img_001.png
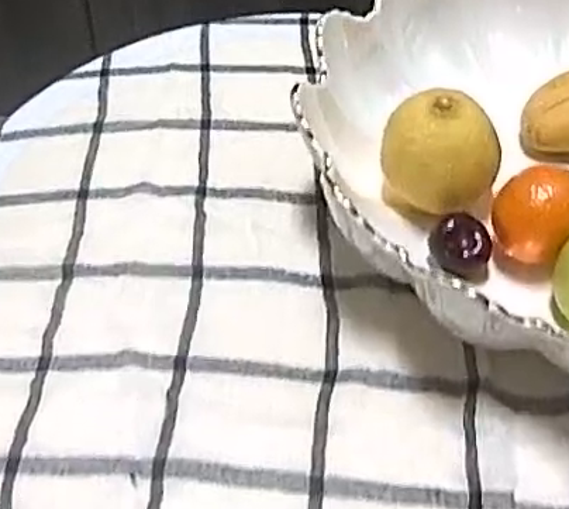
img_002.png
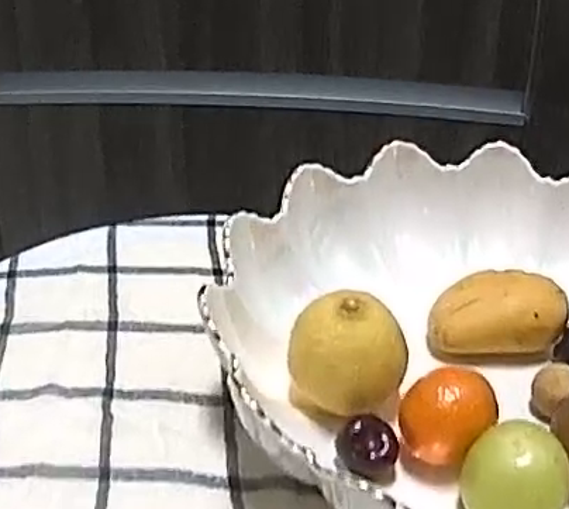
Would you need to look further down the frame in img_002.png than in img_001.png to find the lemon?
yes
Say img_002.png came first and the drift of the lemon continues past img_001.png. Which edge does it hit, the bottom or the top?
the top
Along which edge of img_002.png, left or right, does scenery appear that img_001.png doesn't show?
right
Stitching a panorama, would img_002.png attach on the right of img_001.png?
yes
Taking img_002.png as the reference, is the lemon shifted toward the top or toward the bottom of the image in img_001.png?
toward the top
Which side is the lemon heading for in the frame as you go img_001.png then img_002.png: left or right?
left
